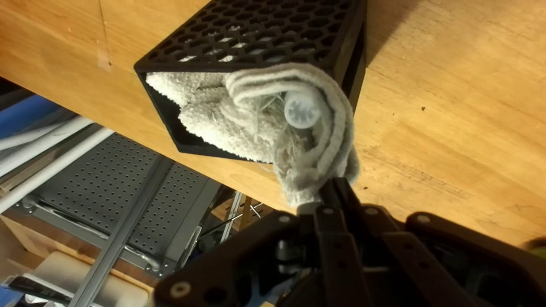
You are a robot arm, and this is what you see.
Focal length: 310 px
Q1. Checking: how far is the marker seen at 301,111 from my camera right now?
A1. 6.1 in, roughly.

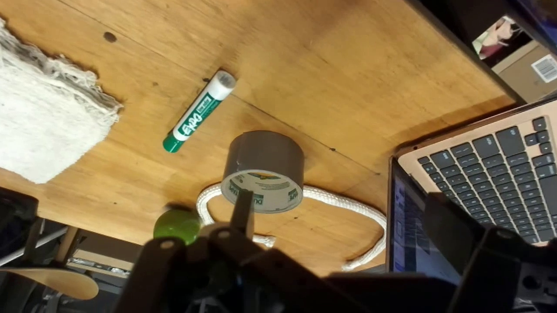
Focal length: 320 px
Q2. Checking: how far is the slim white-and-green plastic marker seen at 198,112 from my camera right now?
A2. 10.8 in, roughly.

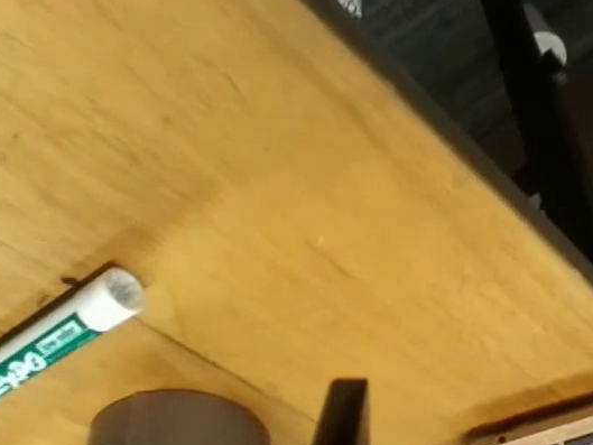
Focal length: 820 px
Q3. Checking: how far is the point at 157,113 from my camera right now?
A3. 10.4 in, roughly.

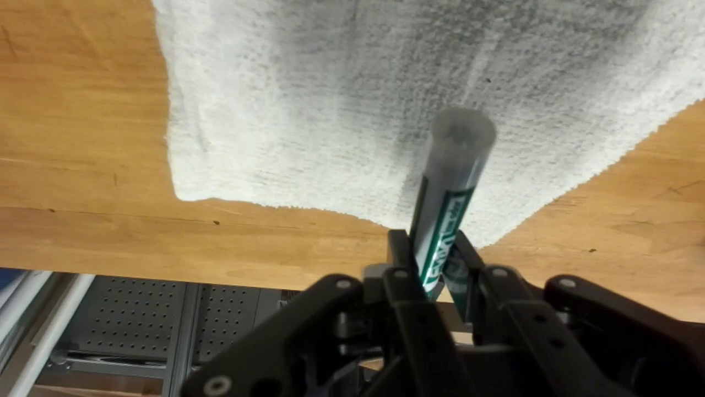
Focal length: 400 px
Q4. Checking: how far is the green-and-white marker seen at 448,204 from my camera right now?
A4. 5.1 in, roughly.

